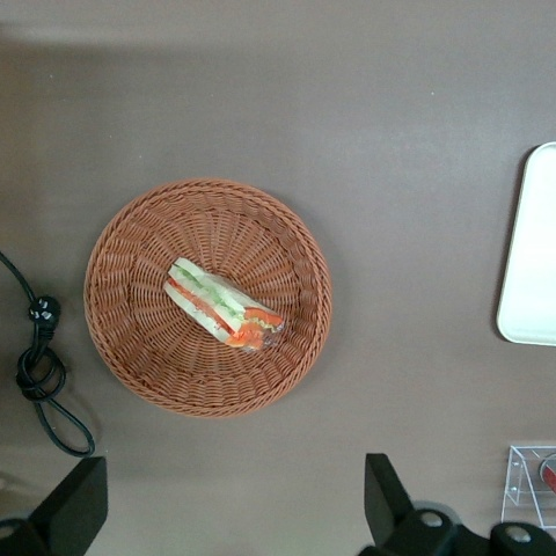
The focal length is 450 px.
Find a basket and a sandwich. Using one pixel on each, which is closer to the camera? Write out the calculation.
Basket: pixel (134, 348), depth ≈ 56.7 cm
Sandwich: pixel (222, 305), depth ≈ 47.8 cm
Compare the depths: 47.8 < 56.7
Closer to the camera: sandwich
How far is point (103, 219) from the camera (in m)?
0.57
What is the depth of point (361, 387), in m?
0.62
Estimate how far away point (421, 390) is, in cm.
62.5
